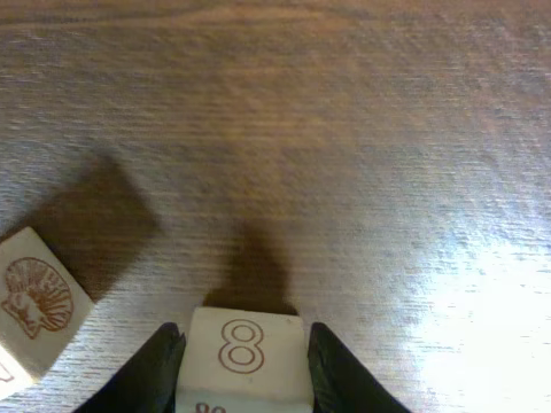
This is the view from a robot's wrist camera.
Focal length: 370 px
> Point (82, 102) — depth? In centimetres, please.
about 9 cm
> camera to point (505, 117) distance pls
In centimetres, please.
about 9 cm
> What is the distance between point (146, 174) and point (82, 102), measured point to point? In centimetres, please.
about 2 cm
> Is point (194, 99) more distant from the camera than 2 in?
yes
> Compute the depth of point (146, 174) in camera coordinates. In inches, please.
about 4 in
